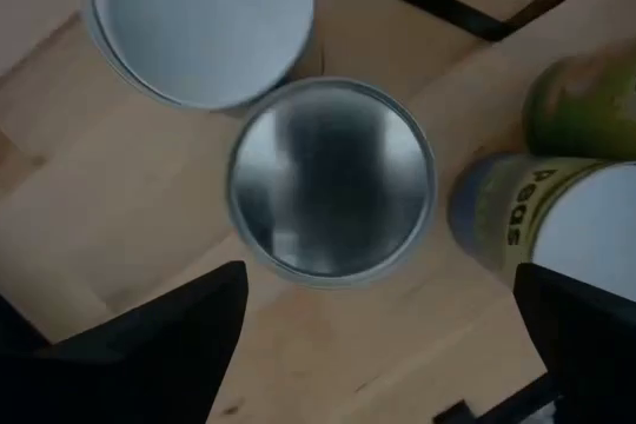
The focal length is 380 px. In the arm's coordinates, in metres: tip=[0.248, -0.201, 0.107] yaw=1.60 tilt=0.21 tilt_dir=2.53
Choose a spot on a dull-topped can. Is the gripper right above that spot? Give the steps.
Dull-topped can: at (216, 45)
Spot straight below the gripper: (380, 267)
Error right in the image: about -0.048 m
Error up in the image: about 0.067 m
Image right, in the arm's axes = (cos(yaw), sin(yaw)) = (cos(1.60), sin(1.60)) = (-0.029, 1.000)
Image up, in the arm's axes = (-sin(yaw), cos(yaw)) = (-1.000, -0.029)
Move = error right * image right + error up * image up = -0.048 * (-0.029, 1.000) + 0.067 * (-1.000, -0.029) = (-0.066, -0.050) m
Goal = tip + move = (0.248, -0.201) + (-0.066, -0.050) = (0.182, -0.251) m
Length of the move = sqrt((-0.066)^2 + (-0.050)^2) = 0.083 m
Lined up (within 0.02 m)? 0.083 >= 0.02, so no
